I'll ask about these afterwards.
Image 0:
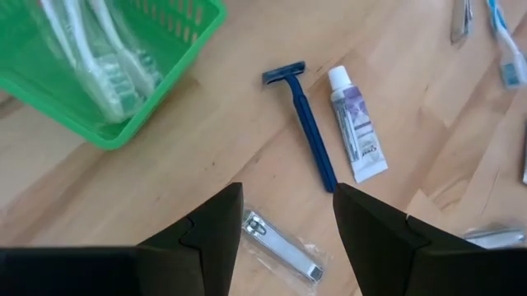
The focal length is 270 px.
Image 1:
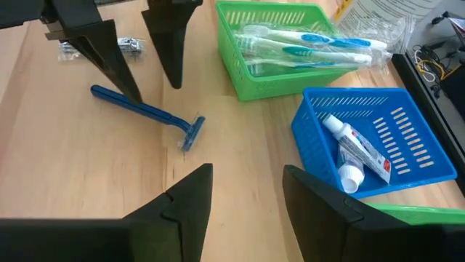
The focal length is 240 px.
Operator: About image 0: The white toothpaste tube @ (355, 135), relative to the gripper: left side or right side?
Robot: Right
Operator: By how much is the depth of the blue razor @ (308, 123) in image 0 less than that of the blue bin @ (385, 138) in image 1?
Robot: 84mm
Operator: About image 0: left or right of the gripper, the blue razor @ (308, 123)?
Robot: Right
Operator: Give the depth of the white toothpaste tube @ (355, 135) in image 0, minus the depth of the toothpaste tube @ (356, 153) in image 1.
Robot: -44mm
